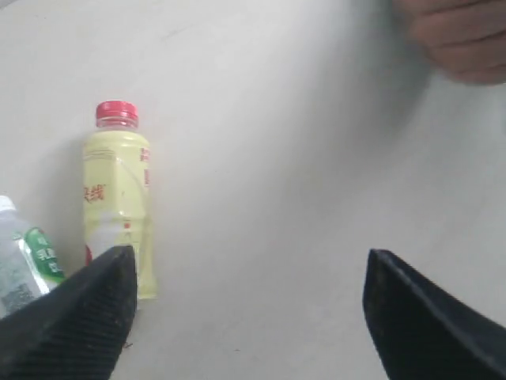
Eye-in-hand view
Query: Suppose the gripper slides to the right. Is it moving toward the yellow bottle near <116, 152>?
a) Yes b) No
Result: b)
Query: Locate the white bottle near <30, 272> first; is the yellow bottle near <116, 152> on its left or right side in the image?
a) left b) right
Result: b)
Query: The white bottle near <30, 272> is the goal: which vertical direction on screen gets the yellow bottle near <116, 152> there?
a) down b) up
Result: a)
